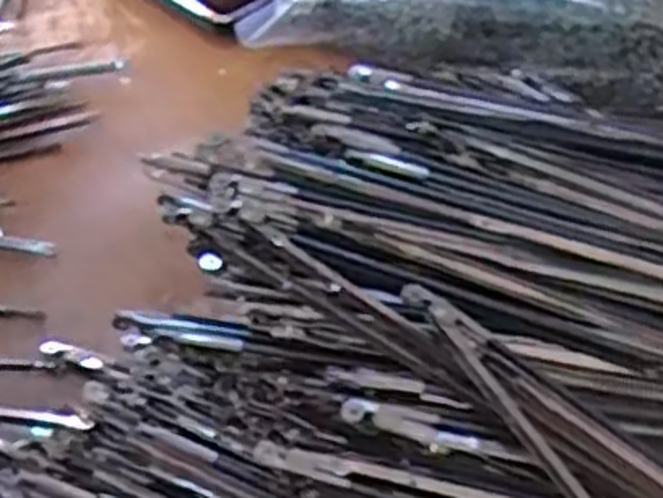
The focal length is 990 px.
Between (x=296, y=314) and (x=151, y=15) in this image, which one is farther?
(x=151, y=15)

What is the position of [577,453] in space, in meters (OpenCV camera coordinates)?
(0.071, 0.059, 0.295)

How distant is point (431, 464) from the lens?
29.6 centimetres

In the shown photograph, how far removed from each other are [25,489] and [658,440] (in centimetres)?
19.3

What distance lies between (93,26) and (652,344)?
32.6 centimetres

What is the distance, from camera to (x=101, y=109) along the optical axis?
0.456 m

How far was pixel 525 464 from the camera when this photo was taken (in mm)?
297

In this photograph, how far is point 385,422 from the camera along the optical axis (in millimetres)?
295

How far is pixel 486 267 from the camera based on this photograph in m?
0.322

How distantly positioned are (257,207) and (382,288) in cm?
4.7

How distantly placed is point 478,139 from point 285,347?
3.91 inches

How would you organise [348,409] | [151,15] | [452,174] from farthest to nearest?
1. [151,15]
2. [452,174]
3. [348,409]

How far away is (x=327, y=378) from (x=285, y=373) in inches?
0.50

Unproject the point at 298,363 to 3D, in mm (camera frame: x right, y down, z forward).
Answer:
(-10, 35, 303)

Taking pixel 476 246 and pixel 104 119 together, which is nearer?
pixel 476 246

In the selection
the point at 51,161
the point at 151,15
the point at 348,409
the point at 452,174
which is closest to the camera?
the point at 348,409

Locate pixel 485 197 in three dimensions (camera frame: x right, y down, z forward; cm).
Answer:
(5.0, -1.7, 32.8)

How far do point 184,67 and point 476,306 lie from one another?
0.246 metres

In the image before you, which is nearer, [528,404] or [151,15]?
[528,404]

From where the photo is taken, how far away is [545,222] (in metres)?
0.327

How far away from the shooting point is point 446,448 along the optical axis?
0.298 meters

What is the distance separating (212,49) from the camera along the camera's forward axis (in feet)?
1.685

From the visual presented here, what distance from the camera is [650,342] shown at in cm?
31.8
